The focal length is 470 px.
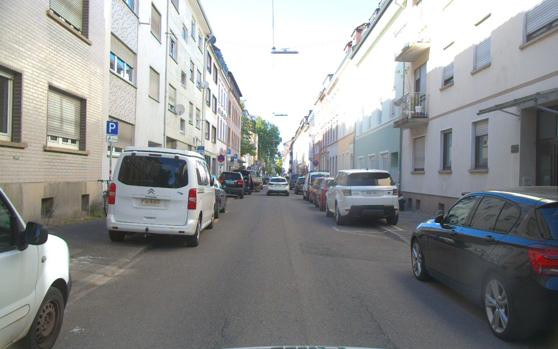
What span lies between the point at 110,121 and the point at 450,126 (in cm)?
1212

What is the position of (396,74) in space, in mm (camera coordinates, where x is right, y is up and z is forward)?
(5817, 4771, 24238)

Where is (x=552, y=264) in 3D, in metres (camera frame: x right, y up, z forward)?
(2.36, -0.77, 4.10)

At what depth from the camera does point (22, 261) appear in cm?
330

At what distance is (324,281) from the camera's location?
6.79 metres

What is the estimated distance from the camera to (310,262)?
8291 mm

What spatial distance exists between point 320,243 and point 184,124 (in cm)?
2177

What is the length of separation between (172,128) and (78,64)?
13.5m

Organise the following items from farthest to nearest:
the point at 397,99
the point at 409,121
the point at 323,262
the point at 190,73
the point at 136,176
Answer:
the point at 190,73 > the point at 397,99 > the point at 409,121 > the point at 136,176 > the point at 323,262

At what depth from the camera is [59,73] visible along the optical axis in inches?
469

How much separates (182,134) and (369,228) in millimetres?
18213

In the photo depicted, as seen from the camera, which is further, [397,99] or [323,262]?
[397,99]

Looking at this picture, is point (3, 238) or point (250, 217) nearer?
point (3, 238)

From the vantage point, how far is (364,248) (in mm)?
10155

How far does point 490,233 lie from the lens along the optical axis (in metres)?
5.10

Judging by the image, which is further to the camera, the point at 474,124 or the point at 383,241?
the point at 474,124

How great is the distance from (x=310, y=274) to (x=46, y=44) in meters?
8.55

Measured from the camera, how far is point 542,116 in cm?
1187

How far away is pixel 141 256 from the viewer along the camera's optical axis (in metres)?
8.89

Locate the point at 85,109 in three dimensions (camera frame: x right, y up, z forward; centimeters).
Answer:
(-581, 174, 1376)

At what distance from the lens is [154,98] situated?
22.5 metres

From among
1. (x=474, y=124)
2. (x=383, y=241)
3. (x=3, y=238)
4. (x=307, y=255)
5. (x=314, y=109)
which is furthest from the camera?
(x=314, y=109)

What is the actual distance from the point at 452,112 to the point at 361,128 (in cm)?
1798
